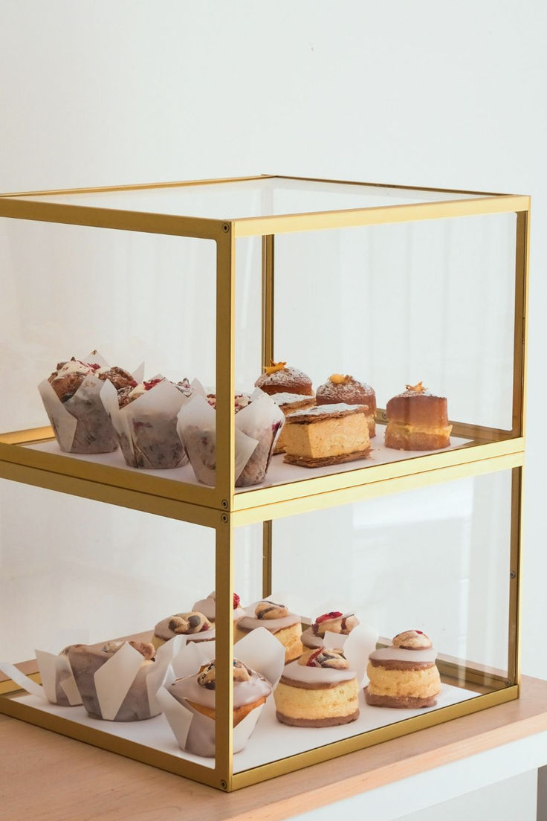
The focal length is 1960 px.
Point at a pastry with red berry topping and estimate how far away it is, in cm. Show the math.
Pixel: (82, 404)
Opposite edges: (81, 452), (83, 360)
Size in the image = √((83 − 81)² + (452 − 360)²) = 92 px
Real size ≈ 7.9 cm
Distance from the camera = focal length × real size ÷ size in the image = 1960 × 7.9 ÷ 92 = 168.3 cm
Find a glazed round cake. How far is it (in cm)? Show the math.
Pixel: (317, 691)
Opposite edges: (276, 710), (354, 673)
Size in the image = √((354 − 276)² + (710 − 673)²) = 86 px
Real size ≈ 7.3 cm
Distance from the camera = focal length × real size ÷ size in the image = 1960 × 7.3 ÷ 86 = 166.4 cm
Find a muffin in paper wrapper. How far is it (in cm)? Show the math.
Pixel: (203, 725)
Opposite edges: (176, 740), (270, 634)
Size in the image = √((270 − 176)² + (740 − 634)²) = 142 px
Real size ≈ 11.7 cm
Distance from the camera = focal length × real size ÷ size in the image = 1960 × 11.7 ÷ 142 = 161.5 cm
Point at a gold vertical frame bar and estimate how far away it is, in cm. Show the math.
Pixel: (223, 518)
Opposite edges: (223, 789), (227, 222)
Size in the image = √((227 − 223)² + (789 − 222)²) = 567 px
Real size ≈ 44.2 cm
Distance from the camera = focal length × real size ÷ size in the image = 1960 × 44.2 ÷ 567 = 152.8 cm
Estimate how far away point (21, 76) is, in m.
1.954
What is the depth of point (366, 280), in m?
1.695
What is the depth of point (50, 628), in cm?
173.2
